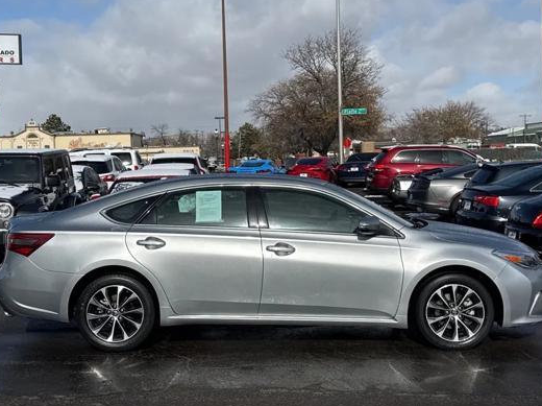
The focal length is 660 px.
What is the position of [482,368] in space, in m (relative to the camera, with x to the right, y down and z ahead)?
(1.74, 1.37, 5.45)

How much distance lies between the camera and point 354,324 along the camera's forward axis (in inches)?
228

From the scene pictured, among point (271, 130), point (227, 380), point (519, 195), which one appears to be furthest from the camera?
point (271, 130)

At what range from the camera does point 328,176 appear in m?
27.2

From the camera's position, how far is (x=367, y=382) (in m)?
5.15

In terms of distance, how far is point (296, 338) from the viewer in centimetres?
638

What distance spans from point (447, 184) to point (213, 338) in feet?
32.2

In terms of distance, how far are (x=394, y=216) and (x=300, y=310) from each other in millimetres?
1224

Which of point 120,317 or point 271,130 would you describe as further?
point 271,130

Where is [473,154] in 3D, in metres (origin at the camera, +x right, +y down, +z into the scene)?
(6.17, -1.46, 20.06)

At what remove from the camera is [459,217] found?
12207mm

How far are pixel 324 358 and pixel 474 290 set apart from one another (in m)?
1.45

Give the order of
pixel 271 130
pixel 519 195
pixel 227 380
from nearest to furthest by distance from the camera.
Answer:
pixel 227 380 < pixel 519 195 < pixel 271 130

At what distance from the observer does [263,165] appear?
1084 inches

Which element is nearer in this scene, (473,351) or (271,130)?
(473,351)

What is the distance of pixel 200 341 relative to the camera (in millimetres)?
6295

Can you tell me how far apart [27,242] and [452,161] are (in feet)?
52.4

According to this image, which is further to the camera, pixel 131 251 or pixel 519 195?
pixel 519 195

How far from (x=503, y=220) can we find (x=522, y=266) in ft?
17.6

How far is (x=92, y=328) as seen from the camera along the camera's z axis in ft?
19.2

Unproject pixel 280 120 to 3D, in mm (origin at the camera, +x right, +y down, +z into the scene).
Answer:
(785, -6525, 52171)

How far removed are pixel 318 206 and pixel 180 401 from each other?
6.98ft

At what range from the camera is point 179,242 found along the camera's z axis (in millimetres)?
5790
